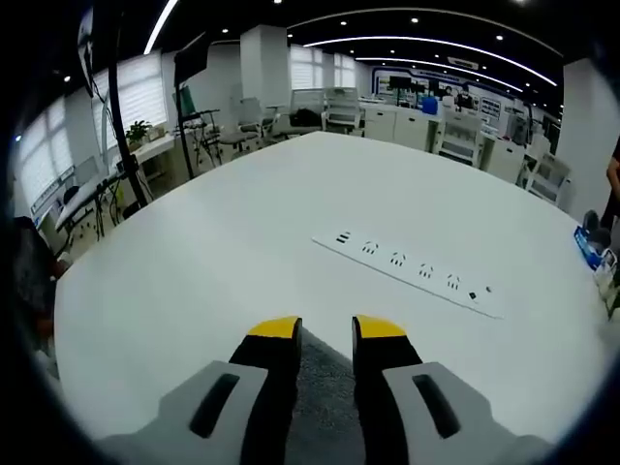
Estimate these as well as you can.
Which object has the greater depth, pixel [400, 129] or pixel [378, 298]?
pixel [400, 129]

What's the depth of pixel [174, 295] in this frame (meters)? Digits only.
0.214

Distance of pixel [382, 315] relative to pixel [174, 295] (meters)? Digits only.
0.261

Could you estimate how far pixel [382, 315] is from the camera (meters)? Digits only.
0.201

